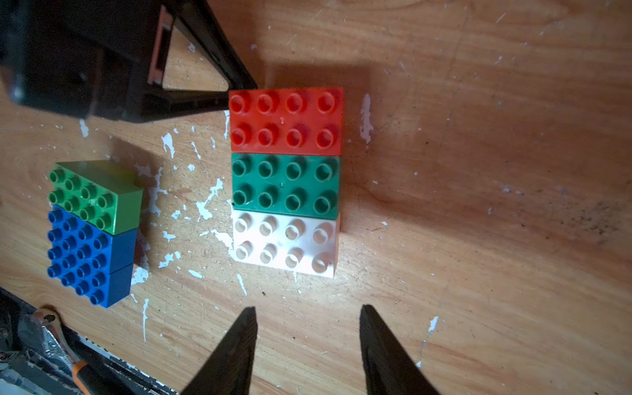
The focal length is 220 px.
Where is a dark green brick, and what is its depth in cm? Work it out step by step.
Location: (95, 191)
Edge pixels: (84, 219), (112, 162)
Apparent size = sqrt((112 - 84)**2 + (219 - 162)**2) = 64 px
True size ~ 5.1 cm
Distance = focal length * true size / apparent size = 220 * 5.1 / 64 = 17.5 cm
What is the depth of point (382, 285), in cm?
15.9
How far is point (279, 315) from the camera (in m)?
0.19
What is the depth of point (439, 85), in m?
0.13
